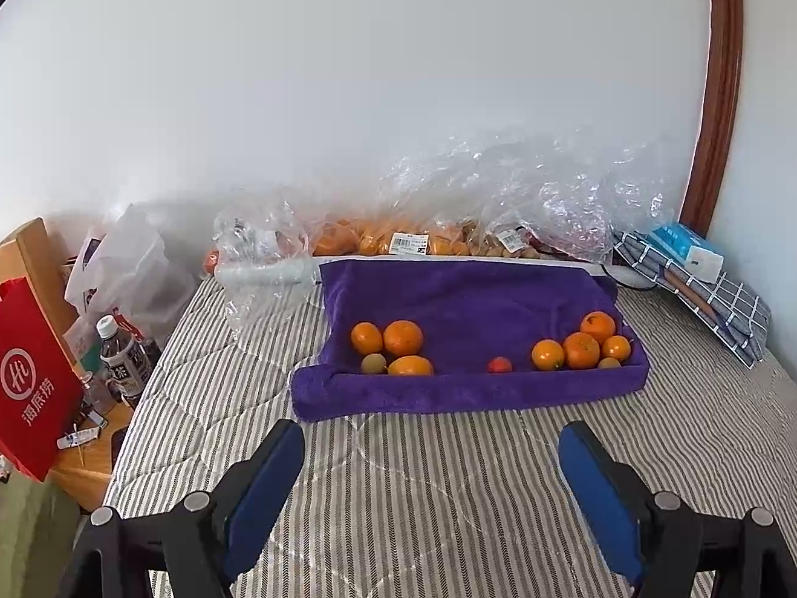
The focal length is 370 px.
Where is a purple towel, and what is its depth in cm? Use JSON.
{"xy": [476, 310], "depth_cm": 45.5}
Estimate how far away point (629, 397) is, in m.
0.360
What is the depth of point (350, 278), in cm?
44.3
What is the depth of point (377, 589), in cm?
20.5
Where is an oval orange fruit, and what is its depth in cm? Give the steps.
Location: (402, 338)
Edge pixels: (383, 338), (423, 338)
Span in pixels = 423 − 383 = 40 px
Real span ≈ 4.1 cm
Depth = focal length × real span / span in pixels = 370 × 4.1 / 40 = 37.9 cm
